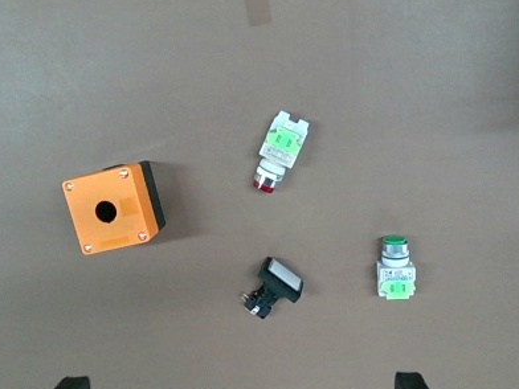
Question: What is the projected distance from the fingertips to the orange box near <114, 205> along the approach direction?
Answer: 34.1 cm forward.

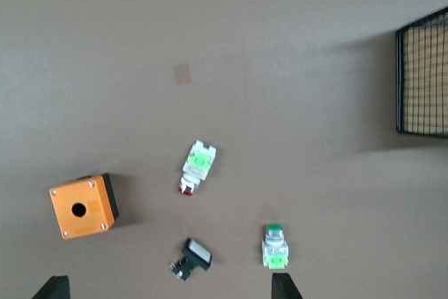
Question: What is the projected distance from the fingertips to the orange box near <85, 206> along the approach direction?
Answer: 33.5 cm forward.

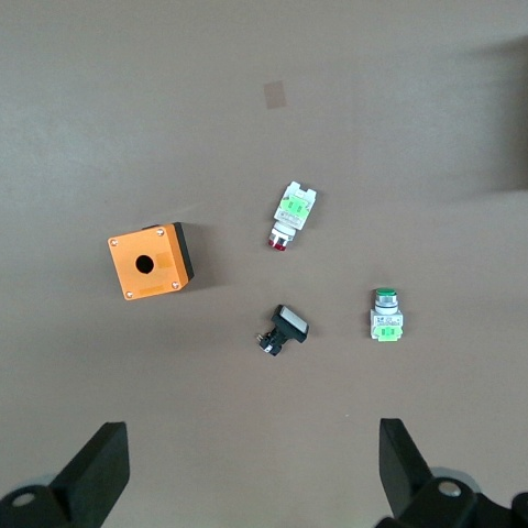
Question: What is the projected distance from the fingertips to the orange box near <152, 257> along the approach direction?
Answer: 33.4 cm forward.

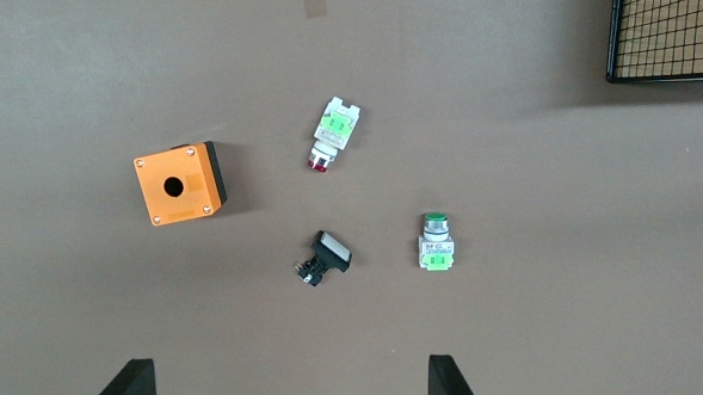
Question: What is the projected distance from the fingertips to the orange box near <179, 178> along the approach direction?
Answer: 33.2 cm forward.

